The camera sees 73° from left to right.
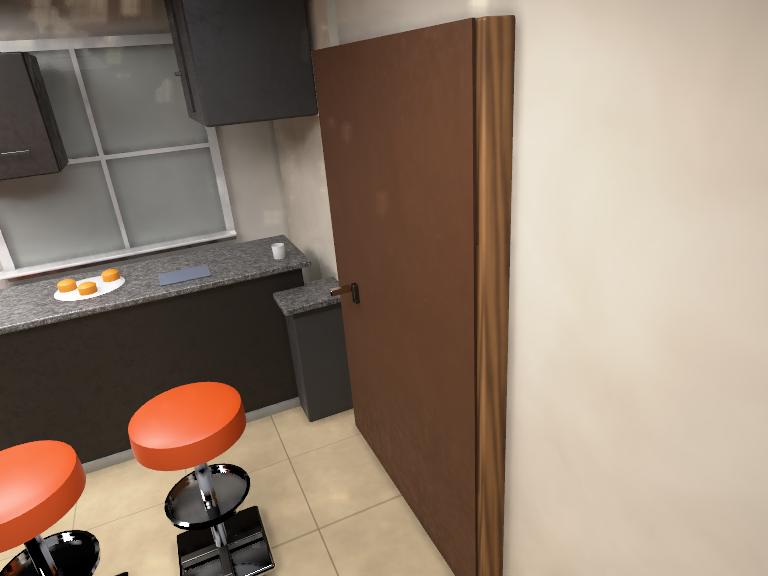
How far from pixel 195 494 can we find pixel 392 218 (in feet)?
4.855

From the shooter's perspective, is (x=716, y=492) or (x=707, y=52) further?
(x=716, y=492)

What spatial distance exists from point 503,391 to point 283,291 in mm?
1758

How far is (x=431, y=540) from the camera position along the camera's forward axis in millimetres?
2362

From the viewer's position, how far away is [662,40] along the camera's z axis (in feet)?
3.029

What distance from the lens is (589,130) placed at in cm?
112.0

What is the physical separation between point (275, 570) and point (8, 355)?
5.609ft

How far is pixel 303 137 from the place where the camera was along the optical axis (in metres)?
3.154

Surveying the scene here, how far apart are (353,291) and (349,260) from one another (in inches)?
6.15

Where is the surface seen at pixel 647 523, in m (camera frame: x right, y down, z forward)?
(0.630, 0.563, 1.230)

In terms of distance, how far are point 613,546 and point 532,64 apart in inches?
49.31

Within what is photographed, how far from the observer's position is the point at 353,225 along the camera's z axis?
2360 mm

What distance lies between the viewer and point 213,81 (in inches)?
96.61

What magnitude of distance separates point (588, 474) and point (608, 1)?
113.6 centimetres

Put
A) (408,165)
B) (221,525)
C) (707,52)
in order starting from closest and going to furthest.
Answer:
(707,52), (408,165), (221,525)

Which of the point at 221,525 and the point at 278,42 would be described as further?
the point at 278,42

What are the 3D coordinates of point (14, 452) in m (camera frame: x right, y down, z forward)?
(-1.347, 0.599, 1.876)

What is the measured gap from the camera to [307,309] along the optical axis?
2.894 meters

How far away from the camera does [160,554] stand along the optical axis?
2.403m

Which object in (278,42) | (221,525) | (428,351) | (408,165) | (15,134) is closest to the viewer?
(408,165)

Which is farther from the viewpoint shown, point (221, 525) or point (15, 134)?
point (15, 134)

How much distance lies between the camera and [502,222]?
1438 millimetres

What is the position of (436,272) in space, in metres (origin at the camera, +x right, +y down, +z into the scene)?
(0.174, -0.051, 1.708)
